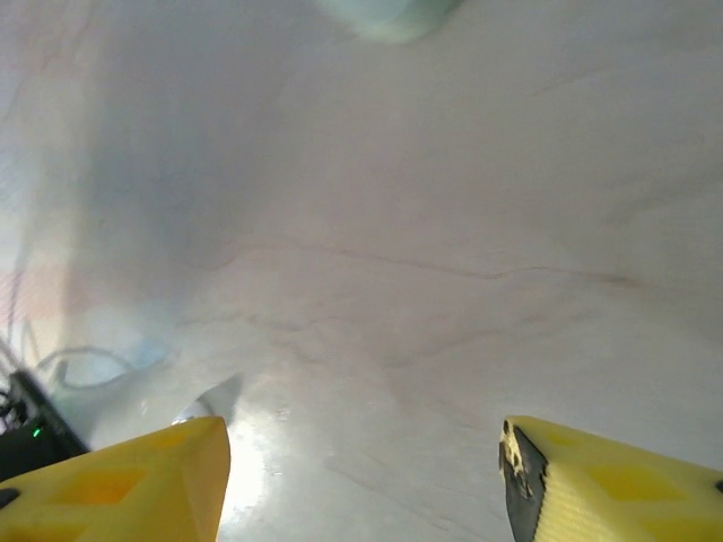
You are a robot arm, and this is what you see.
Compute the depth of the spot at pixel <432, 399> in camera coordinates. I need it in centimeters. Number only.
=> 16.4
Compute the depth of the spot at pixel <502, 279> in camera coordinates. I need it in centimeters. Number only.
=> 14.2
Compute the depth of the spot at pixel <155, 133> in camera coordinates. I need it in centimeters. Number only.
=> 25.0
